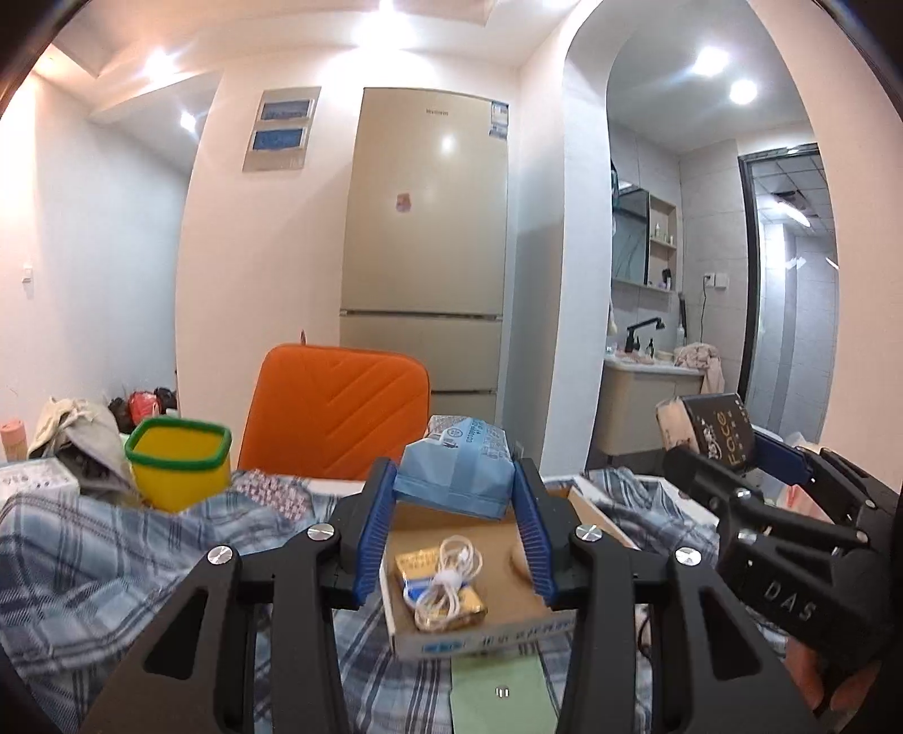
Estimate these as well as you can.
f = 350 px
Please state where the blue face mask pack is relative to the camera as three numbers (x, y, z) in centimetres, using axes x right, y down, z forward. [0.2, 3.0, 10.7]
